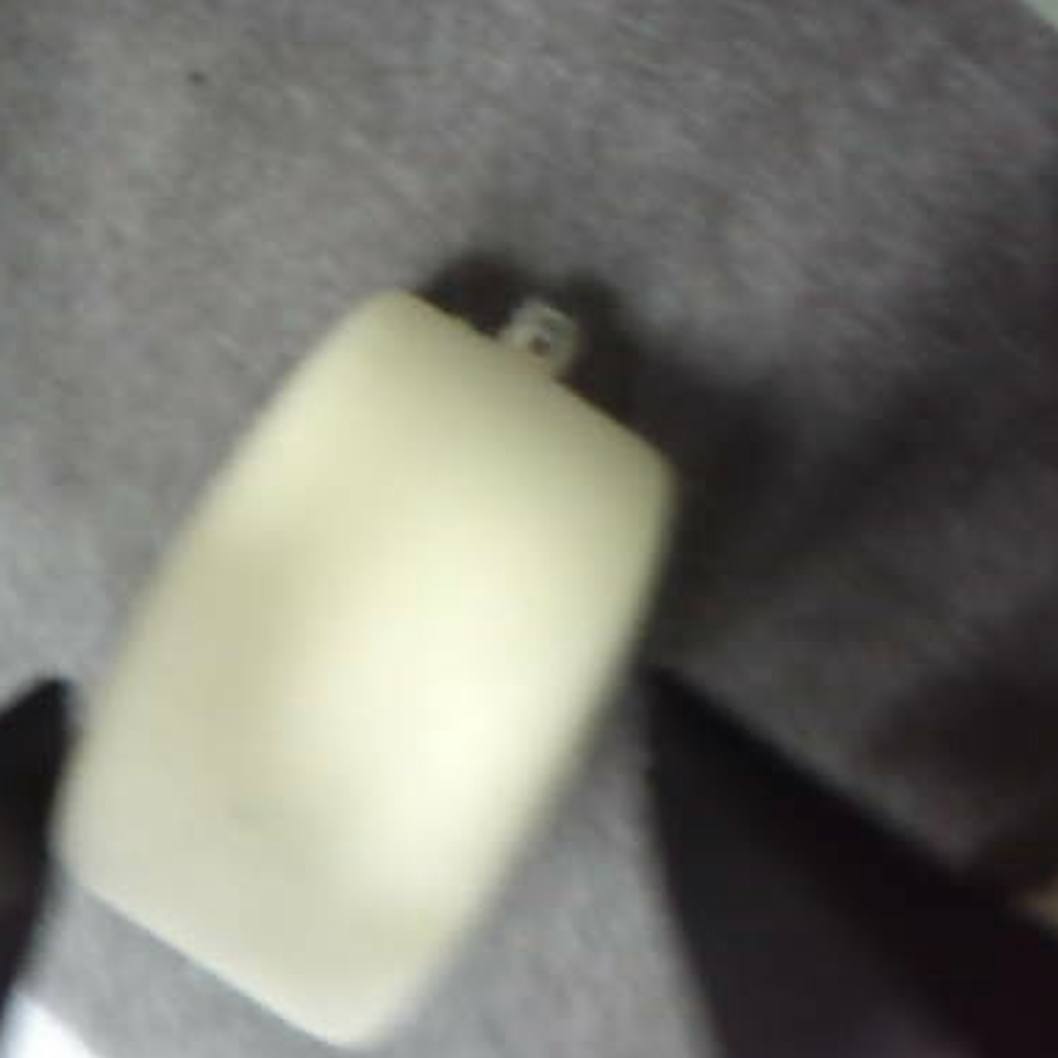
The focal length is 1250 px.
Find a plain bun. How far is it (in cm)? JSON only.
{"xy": [373, 659], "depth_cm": 9.2}
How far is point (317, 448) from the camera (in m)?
0.097
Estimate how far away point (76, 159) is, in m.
0.126
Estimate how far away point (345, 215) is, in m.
0.121
